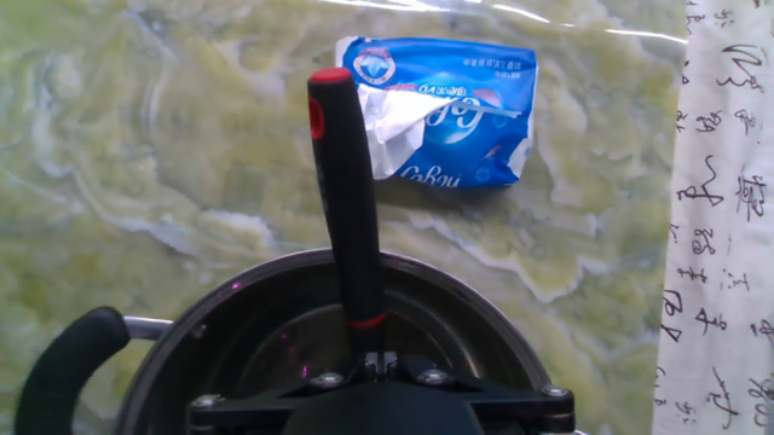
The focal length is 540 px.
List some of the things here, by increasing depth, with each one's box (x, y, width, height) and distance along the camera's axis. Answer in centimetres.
1. stainless steel pot: [16, 250, 533, 185], 38.0 cm
2. blue tissue pack: [337, 37, 201, 150], 38.3 cm
3. white calligraphy paper: [653, 0, 121, 435], 42.0 cm

